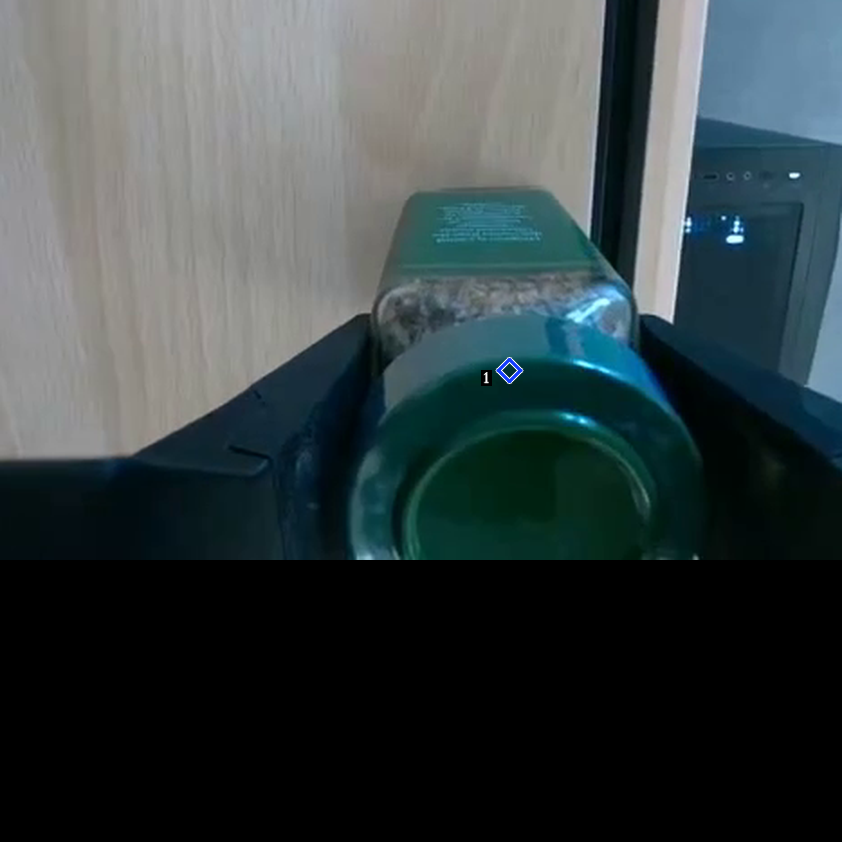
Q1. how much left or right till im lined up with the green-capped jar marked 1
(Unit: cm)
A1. My estimate is 0.4 cm left.

